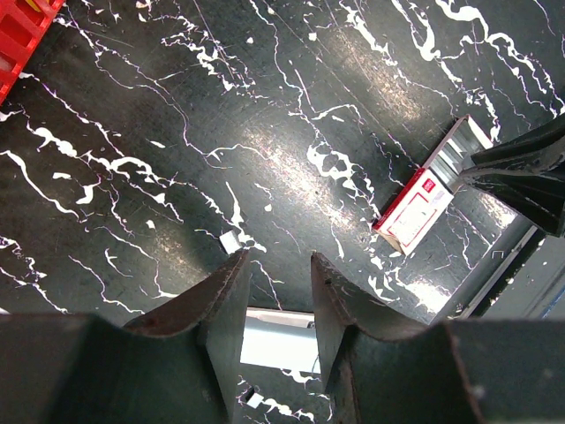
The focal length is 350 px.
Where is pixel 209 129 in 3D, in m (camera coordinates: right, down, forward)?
(-0.055, -0.064, 0.257)

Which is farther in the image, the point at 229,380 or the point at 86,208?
the point at 86,208

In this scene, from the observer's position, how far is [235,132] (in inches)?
10.29

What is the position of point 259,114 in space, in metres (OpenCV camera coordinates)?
(-0.018, -0.077, 0.263)

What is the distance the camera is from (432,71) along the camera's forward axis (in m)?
0.290

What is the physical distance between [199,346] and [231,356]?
44 millimetres

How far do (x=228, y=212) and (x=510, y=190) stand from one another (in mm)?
207

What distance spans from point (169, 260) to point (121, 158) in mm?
83

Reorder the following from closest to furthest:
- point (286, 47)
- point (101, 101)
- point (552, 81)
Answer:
point (101, 101) → point (286, 47) → point (552, 81)

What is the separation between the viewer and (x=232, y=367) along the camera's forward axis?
11.2 cm

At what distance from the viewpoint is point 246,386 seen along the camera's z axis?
29.8 centimetres

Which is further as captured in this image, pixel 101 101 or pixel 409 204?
pixel 409 204

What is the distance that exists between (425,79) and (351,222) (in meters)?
0.137

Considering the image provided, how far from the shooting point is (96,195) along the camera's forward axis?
24.6 centimetres

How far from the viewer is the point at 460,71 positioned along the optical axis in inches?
11.65

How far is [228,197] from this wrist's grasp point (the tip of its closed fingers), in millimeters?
130

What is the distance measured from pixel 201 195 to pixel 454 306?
263 millimetres

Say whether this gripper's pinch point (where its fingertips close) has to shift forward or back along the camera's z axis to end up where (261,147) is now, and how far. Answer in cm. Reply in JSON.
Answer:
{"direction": "forward", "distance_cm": 11.9}

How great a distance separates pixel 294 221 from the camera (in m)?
0.283

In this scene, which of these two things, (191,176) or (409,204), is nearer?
(191,176)

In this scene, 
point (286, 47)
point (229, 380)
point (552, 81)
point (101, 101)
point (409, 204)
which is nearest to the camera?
point (229, 380)

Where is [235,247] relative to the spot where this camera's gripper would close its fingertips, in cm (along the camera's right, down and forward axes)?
(-3.7, 0.7, 12.6)

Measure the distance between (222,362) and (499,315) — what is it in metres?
0.352

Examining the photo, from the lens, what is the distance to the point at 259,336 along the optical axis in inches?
9.71

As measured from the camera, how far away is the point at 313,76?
0.880 feet

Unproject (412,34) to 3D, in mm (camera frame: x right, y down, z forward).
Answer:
(106, -149, 281)

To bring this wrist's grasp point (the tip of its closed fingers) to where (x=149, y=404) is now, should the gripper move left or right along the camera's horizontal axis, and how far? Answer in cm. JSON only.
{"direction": "left", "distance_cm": 1.9}
